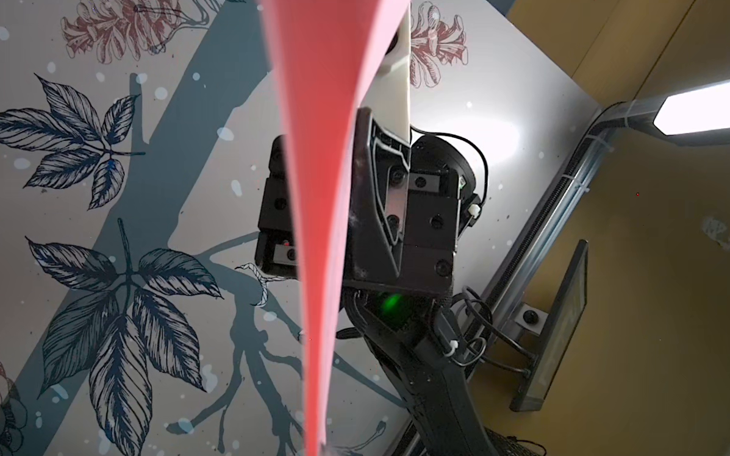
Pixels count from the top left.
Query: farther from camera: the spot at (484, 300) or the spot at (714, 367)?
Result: The spot at (714, 367).
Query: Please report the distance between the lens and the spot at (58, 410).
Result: Approximately 56.3 centimetres.
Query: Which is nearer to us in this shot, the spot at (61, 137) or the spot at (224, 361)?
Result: The spot at (61, 137).
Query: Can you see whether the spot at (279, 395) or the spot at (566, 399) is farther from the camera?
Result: The spot at (566, 399).
